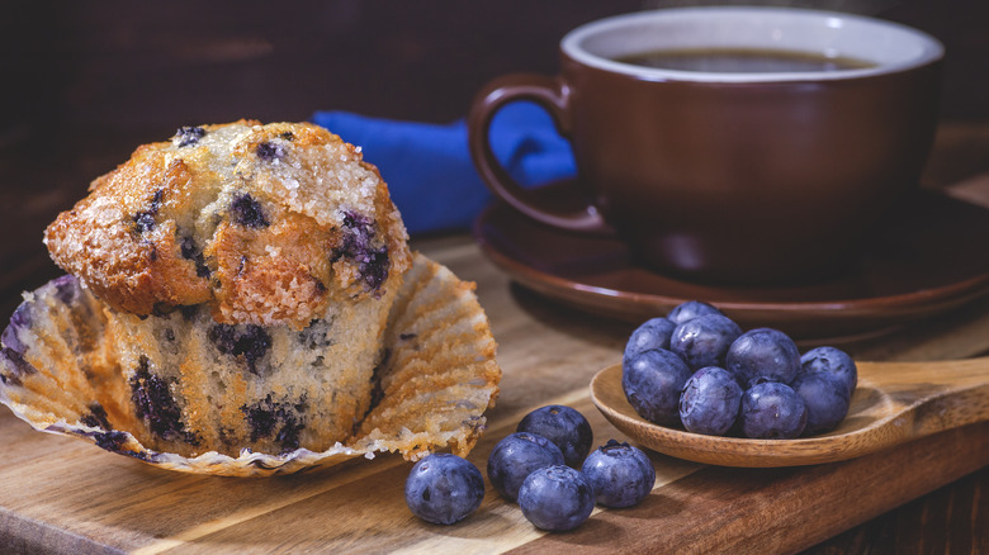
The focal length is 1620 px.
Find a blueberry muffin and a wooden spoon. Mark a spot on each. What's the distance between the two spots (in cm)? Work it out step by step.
Blueberry muffin: at (237, 285), depth ≈ 33.6 cm
Wooden spoon: at (861, 430), depth ≈ 34.4 cm
Offset across the image ≈ 13.5 cm
Depth offset = 34.4 - 33.6 = 0.8 cm
Total distance = √(offset across the image² + depth offset²) = √(13.5² + 0.8²) = 13.5 cm
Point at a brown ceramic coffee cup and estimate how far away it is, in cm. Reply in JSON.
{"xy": [732, 137], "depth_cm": 41.1}
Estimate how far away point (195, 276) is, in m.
0.34
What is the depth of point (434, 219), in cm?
51.4
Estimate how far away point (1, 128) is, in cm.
56.7
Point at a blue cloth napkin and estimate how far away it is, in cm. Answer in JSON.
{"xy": [448, 161], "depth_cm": 52.7}
